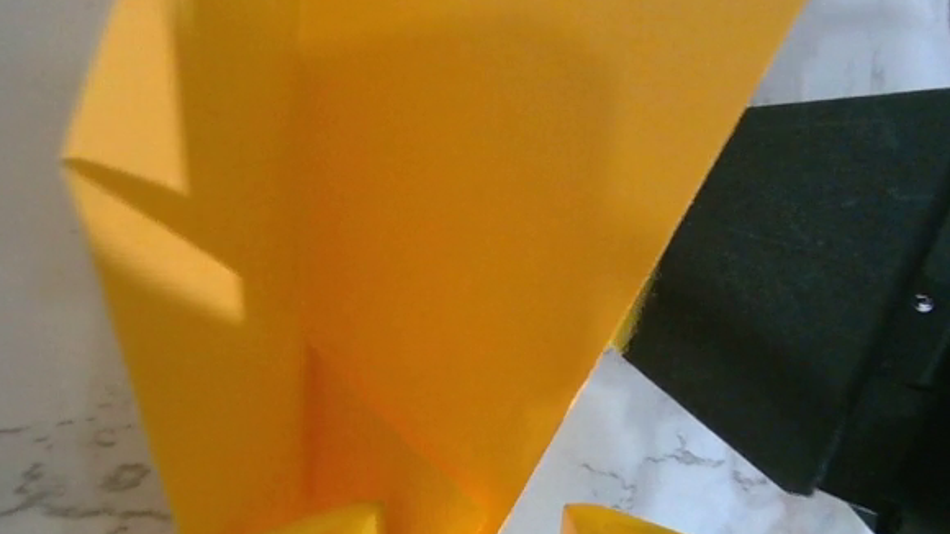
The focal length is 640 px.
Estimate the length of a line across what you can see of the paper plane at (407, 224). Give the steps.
Actual size ~ 7.6 cm
Edge pixels: (102, 47), (608, 340)
Apparent size = sqrt((608 - 102)**2 + (340 - 47)**2) = 585 px
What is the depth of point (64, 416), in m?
0.084
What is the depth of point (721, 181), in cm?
8.3
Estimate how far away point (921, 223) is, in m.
0.081
